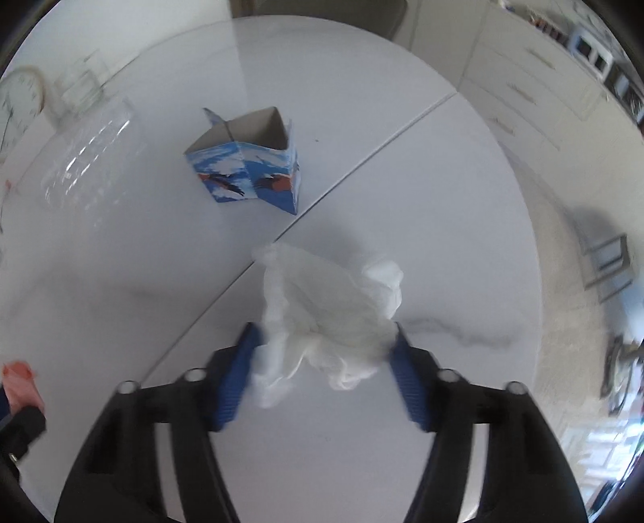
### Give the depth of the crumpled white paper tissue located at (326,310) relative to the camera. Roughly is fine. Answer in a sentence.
I'd estimate 0.11 meters.

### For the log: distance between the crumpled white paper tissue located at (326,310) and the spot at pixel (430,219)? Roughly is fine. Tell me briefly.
roughly 0.10 meters

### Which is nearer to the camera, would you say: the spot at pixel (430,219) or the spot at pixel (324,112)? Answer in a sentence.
The spot at pixel (430,219) is nearer the lens.

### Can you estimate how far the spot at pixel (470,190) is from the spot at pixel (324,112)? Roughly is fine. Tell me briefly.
Just about 0.14 meters.

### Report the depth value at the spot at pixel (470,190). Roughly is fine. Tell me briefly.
0.16 meters, roughly.

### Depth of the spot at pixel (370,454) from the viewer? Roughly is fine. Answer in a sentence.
The camera is 0.10 meters from the spot at pixel (370,454).

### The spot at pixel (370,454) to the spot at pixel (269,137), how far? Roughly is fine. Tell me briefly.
~0.17 meters

